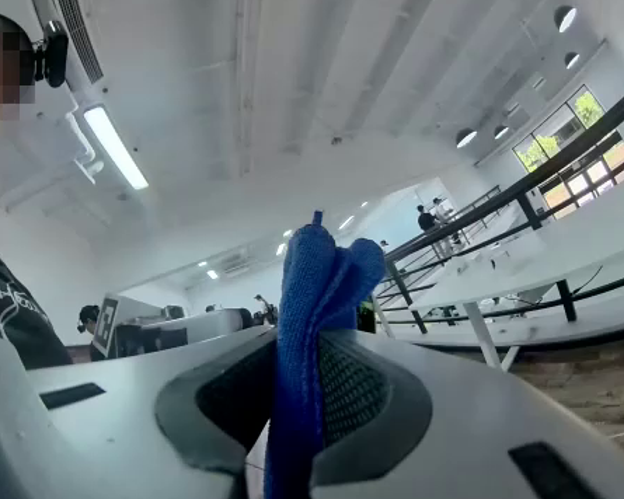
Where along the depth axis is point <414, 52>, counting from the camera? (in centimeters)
I'd say 269.9 cm.

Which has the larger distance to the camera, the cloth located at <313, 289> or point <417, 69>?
Point <417, 69> lies farther out.

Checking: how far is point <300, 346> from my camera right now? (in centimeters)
Roughly 9.4 cm from the viewpoint.

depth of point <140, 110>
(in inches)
It's about 69.0 in away.

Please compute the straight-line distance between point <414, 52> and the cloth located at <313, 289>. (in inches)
About 187.8 in apart.

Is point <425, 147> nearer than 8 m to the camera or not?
yes

